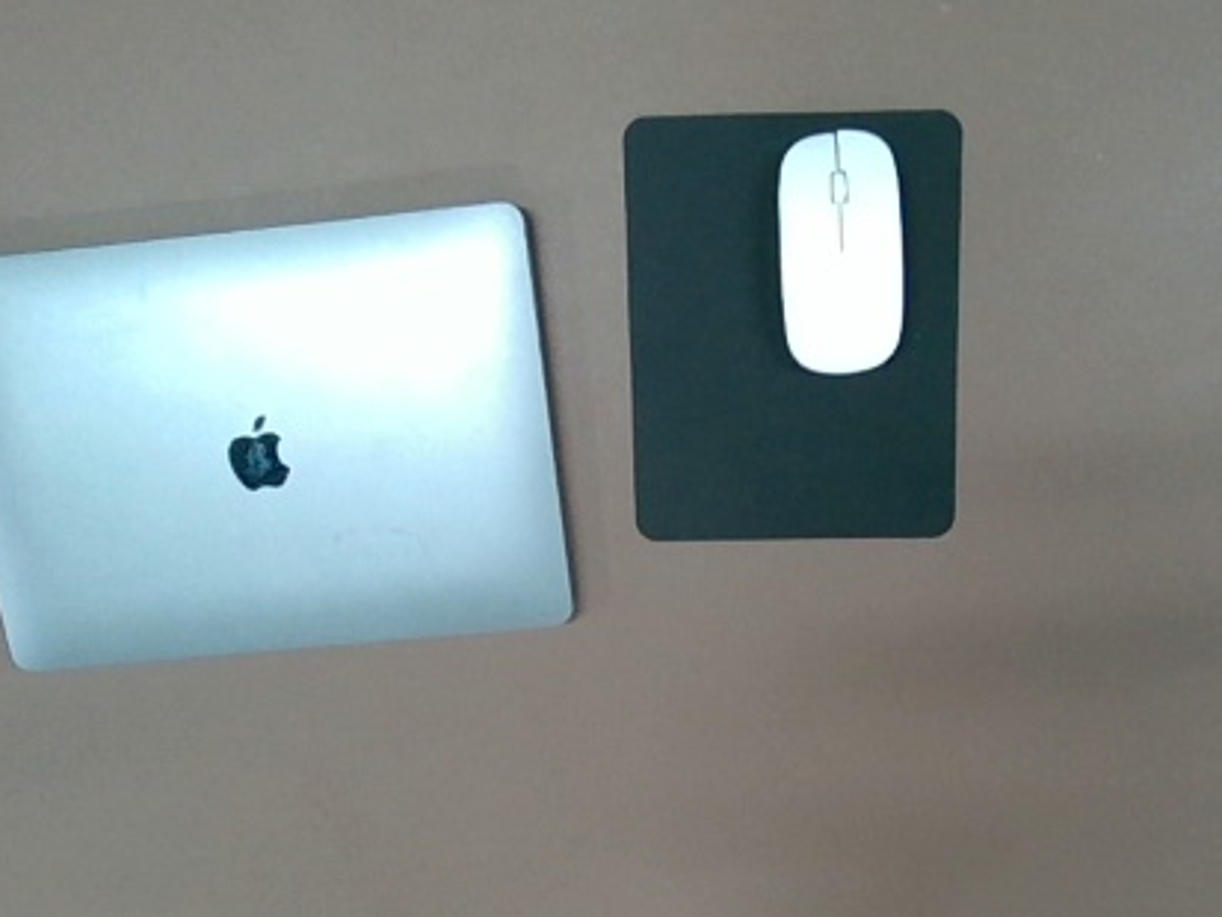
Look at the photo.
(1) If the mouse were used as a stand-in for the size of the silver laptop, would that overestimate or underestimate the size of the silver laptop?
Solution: underestimate
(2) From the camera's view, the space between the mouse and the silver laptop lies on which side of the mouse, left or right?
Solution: left
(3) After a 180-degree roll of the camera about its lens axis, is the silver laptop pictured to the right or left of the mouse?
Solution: right
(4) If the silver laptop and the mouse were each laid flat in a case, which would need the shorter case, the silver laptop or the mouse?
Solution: the mouse
